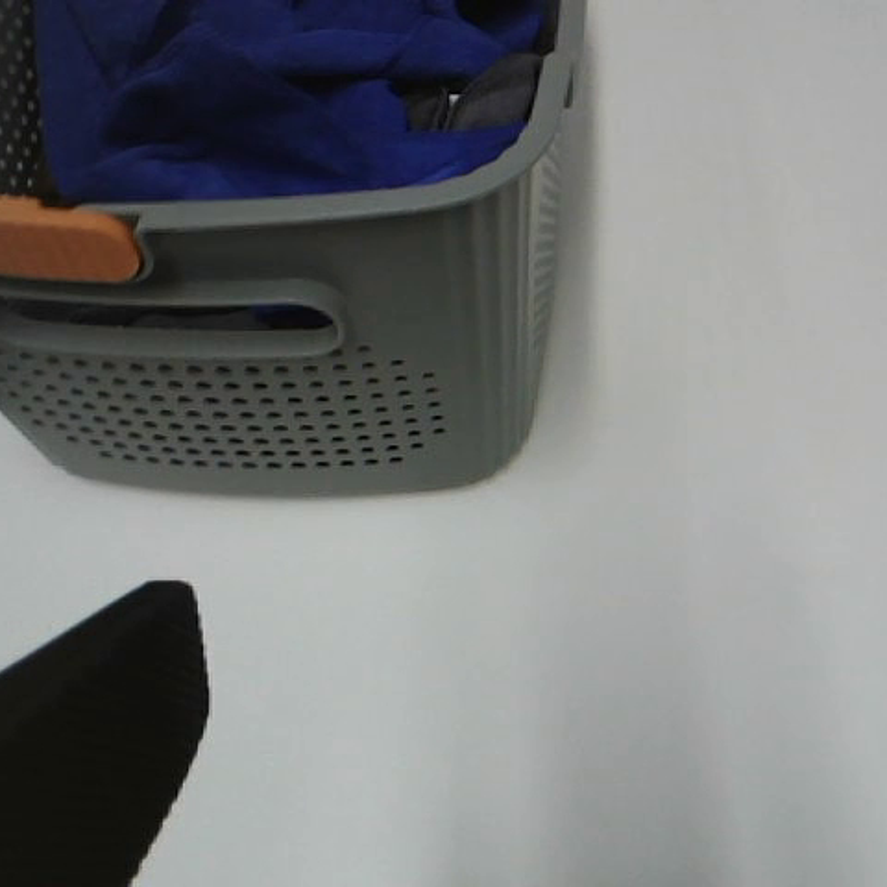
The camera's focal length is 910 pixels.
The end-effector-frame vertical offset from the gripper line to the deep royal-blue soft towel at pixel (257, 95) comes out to 0.056 m up.
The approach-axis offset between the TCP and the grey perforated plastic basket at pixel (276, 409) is 0.226 m.
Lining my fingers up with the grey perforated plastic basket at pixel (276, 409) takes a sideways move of 0.108 m left.
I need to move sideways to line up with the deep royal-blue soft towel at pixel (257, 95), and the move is 0.128 m left.
